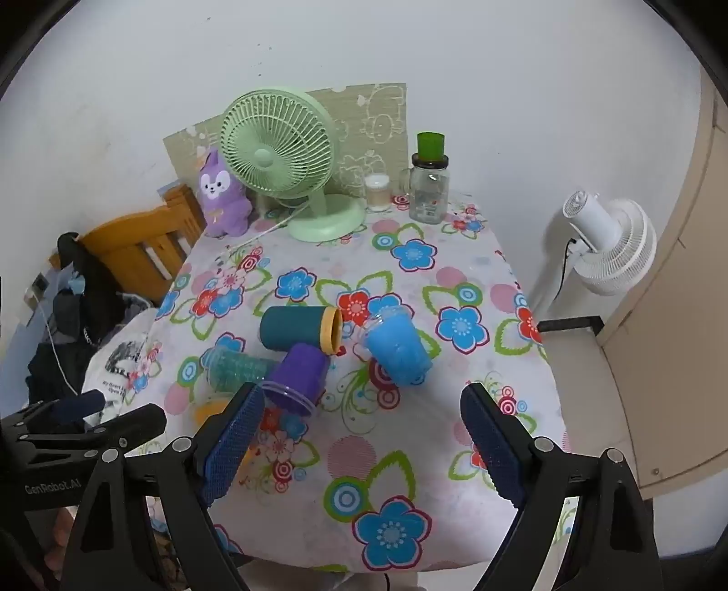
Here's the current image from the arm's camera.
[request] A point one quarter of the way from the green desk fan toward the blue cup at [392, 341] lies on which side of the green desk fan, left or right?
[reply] right
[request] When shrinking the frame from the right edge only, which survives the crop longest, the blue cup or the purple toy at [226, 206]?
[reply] the purple toy
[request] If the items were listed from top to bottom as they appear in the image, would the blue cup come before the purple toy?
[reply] no
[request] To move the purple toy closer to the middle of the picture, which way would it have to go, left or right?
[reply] right
